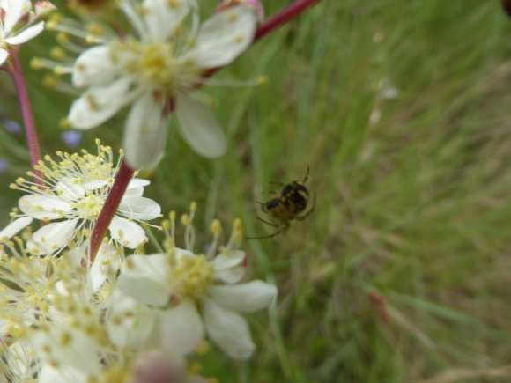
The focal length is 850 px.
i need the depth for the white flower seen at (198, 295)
roughly 8.0 centimeters
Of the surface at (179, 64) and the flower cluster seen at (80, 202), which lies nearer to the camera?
the surface at (179, 64)
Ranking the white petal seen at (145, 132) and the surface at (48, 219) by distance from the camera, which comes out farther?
the surface at (48, 219)
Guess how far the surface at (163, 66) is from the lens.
roughly 7.6 centimeters
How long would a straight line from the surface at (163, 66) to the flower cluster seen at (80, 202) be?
roughly 2.7 centimeters
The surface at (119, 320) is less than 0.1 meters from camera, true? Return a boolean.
true
